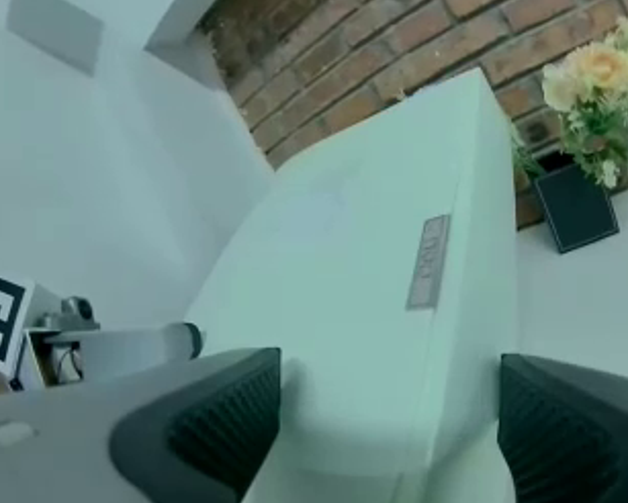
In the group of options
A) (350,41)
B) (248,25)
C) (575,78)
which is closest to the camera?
(575,78)

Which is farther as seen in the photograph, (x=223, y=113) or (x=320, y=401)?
(x=223, y=113)

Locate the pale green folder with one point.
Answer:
(371, 301)

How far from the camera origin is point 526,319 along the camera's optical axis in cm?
29.6

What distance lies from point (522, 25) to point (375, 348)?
49.4 centimetres

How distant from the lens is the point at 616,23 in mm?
224

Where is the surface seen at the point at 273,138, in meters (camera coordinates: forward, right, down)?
(0.638, -0.093, -0.237)

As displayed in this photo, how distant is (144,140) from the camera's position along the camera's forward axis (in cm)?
54.7

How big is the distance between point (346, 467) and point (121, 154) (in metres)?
0.664

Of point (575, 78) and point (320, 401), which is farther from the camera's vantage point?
point (575, 78)

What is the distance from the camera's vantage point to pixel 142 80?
529 mm

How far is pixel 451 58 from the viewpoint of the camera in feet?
1.263

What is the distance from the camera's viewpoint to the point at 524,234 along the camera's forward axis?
0.429 m

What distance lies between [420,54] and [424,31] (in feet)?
0.122

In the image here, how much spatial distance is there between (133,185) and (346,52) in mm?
464

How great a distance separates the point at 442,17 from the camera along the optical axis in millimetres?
361

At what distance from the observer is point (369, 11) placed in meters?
0.414

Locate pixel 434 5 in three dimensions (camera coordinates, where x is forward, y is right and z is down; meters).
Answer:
(0.358, 0.170, -0.379)
